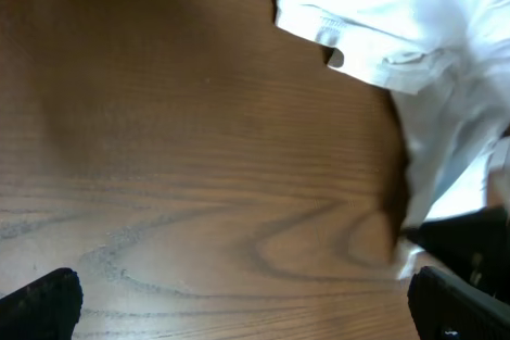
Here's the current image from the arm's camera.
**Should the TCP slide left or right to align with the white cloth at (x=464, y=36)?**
right

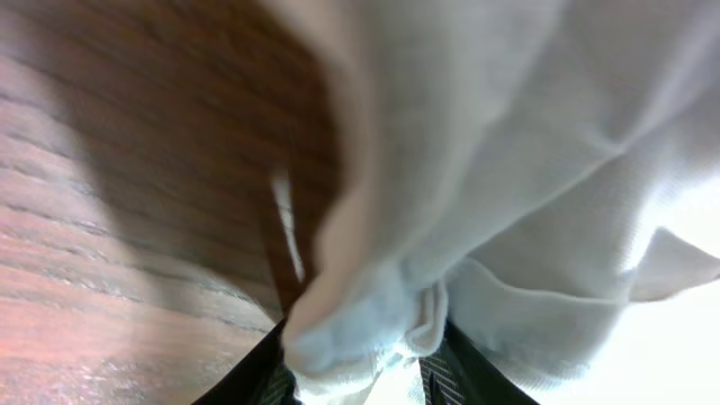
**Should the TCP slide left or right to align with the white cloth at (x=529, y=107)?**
right

